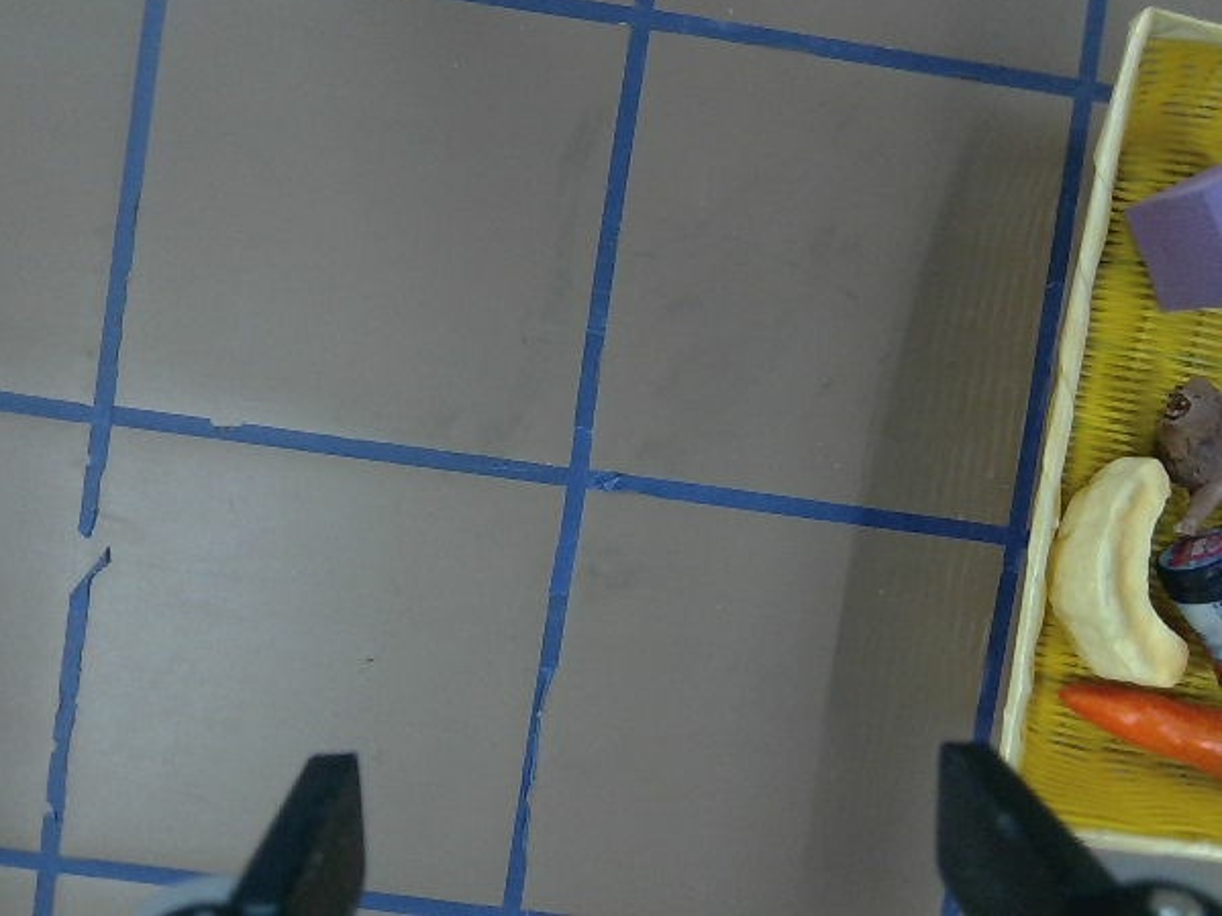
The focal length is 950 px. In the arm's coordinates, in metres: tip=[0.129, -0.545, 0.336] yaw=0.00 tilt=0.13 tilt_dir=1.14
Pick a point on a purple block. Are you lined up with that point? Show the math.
Purple block: pixel (1178, 221)
Going straight down, the gripper lands at: (569, 549)
Gap right in the image ≈ 0.292 m
Gap up in the image ≈ 0.154 m
Image right, in the arm's axes = (cos(yaw), sin(yaw)) = (cos(0.00), sin(0.00)) = (1.000, 0.000)
Image up, in the arm's axes = (-sin(yaw), cos(yaw)) = (0.000, 1.000)
Move = gap right × image right + gap up × image up = 0.292 × (1.000, 0.000) + 0.154 × (0.000, 1.000) = (0.292, 0.154) m
Target = tip + move = (0.129, -0.545) + (0.292, 0.154) = (0.421, -0.391) m
Length of the move = √(0.292² + 0.154²) = 0.330 m
Lined up (within 0.02 m)? 0.330 ≥ 0.02, so no
